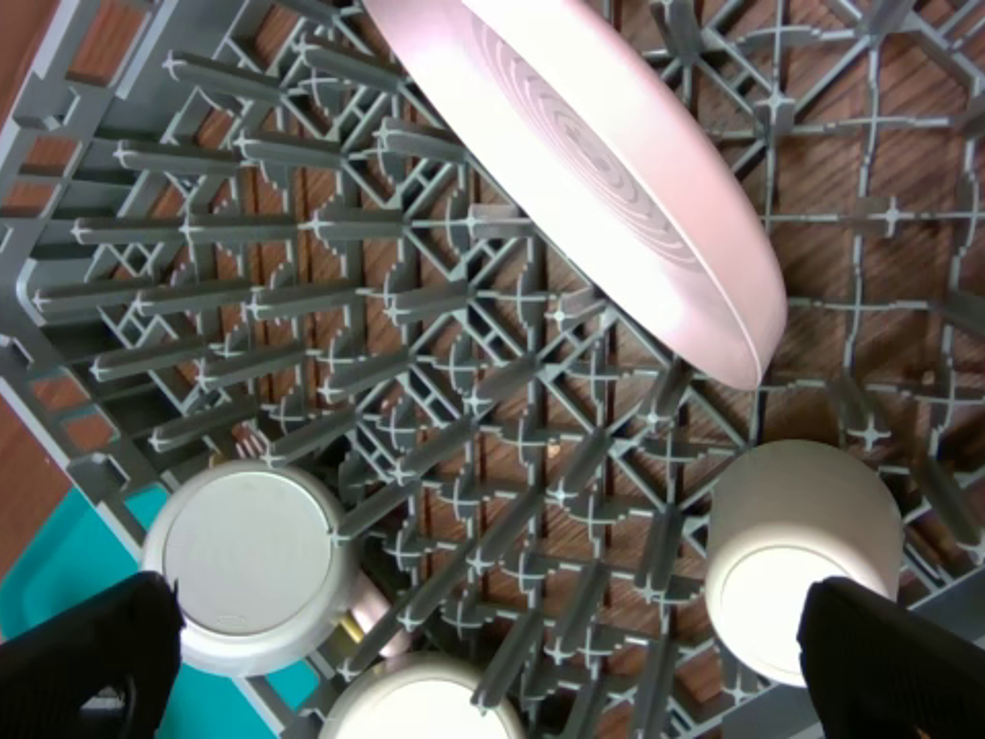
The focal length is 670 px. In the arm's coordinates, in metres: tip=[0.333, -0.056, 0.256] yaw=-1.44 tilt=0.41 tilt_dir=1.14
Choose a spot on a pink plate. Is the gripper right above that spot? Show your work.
Pink plate: pixel (487, 72)
Where the gripper would land: (668, 336)
Gap right in the picture ≈ -0.071 m
Gap up in the picture ≈ 0.113 m
Picture right, in the arm's axes = (cos(yaw), sin(yaw)) = (cos(-1.44), sin(-1.44)) = (0.130, -0.991)
Picture up, in the arm's axes = (-sin(yaw), cos(yaw)) = (0.991, 0.130)
Move = gap right · picture right + gap up · picture up = -0.071 · (0.130, -0.991) + 0.113 · (0.991, 0.130) = (0.103, 0.085) m
New position = tip + move = (0.333, -0.056) + (0.103, 0.085) = (0.436, 0.029) m
Length of the move = √(0.103² + 0.085²) = 0.134 m
Lined up (within 0.02 m)? 0.134 ≥ 0.02, so no
